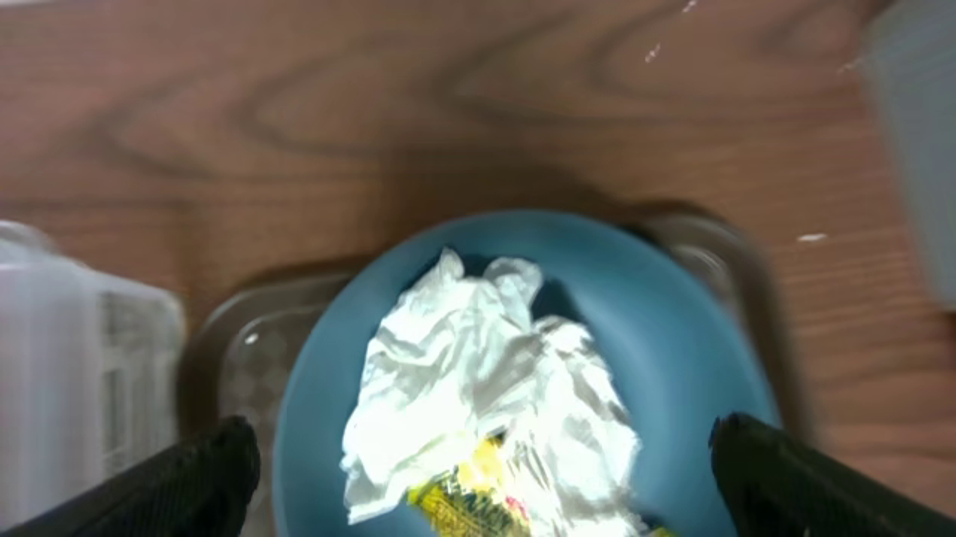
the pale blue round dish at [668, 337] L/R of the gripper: Right
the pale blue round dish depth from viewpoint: 22.7 cm
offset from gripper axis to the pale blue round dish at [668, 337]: Right 8.8 cm; down 5.6 cm
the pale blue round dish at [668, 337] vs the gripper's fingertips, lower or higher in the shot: Higher
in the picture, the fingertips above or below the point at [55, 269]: Below
